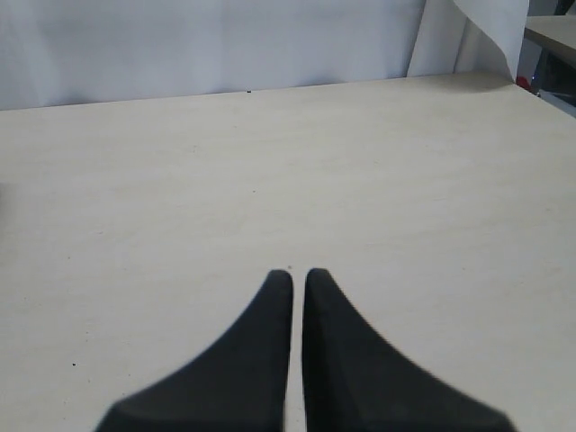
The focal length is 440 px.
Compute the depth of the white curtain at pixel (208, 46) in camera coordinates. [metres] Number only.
0.647
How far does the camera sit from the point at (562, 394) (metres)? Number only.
0.296
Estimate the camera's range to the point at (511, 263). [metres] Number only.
0.398
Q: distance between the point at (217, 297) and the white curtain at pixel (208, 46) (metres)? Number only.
0.420
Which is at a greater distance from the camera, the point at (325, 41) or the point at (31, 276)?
point at (325, 41)
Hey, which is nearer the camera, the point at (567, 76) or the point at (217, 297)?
point at (217, 297)
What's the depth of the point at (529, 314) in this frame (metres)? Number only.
0.351
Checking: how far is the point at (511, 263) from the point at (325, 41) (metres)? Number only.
0.435
